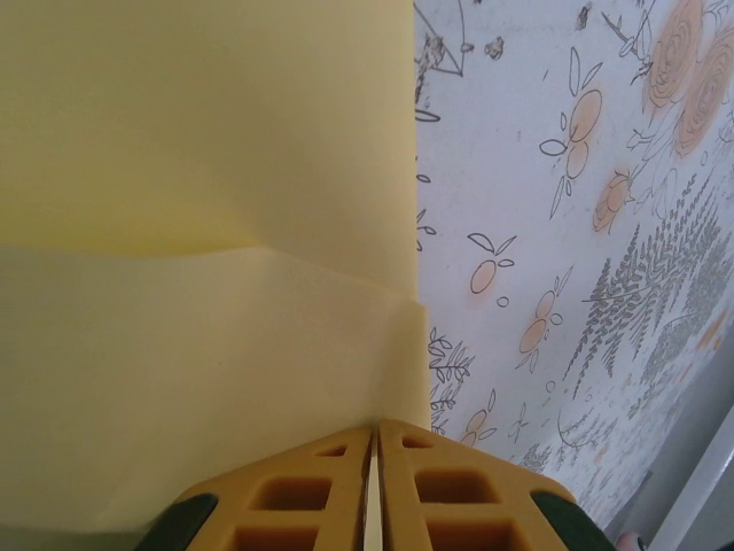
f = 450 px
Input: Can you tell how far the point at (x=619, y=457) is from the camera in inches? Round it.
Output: 14 in
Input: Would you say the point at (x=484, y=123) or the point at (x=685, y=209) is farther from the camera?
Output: the point at (x=685, y=209)
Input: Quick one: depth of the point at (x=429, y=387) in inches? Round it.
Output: 4 in
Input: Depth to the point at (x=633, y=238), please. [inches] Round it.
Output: 6 in
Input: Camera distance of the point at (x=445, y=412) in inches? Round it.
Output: 4 in
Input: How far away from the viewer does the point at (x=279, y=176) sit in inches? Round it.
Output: 2 in
